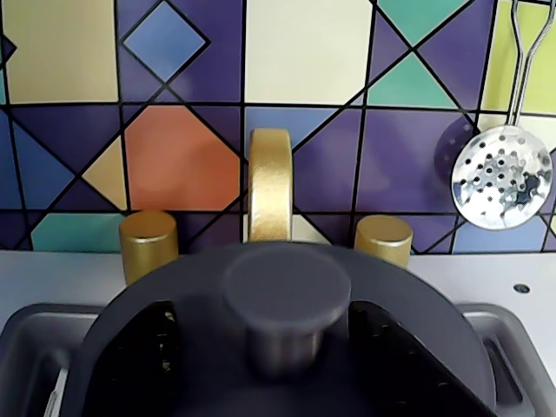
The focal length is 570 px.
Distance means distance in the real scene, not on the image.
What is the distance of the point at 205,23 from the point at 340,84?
0.221 feet

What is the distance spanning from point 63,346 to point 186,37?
5.88 inches

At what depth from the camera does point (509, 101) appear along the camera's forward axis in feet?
0.900

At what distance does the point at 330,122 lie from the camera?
0.274 meters

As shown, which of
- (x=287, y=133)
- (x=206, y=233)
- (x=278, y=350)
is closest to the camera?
(x=278, y=350)

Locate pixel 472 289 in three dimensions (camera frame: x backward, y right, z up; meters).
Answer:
(-0.295, 0.091, -0.044)

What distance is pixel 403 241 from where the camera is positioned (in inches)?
10.32

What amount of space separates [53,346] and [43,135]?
99mm

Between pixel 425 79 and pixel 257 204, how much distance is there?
115 millimetres

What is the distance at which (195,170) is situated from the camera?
281 millimetres

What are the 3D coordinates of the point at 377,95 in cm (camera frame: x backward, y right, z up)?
(-27.0, 3.8, 5.2)

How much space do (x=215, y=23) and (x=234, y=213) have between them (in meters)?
0.096

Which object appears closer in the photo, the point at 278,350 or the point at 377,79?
the point at 278,350

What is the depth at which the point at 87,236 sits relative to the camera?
0.296 meters

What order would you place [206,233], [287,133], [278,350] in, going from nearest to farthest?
[278,350] < [287,133] < [206,233]

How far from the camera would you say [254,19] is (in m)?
0.249

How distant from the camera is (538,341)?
260 mm

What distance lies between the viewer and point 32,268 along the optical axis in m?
0.287

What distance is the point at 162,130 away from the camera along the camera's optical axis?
270 millimetres

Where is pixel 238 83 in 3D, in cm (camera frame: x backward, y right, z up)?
(-26.2, -2.8, 5.6)

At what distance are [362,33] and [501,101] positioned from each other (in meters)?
0.079
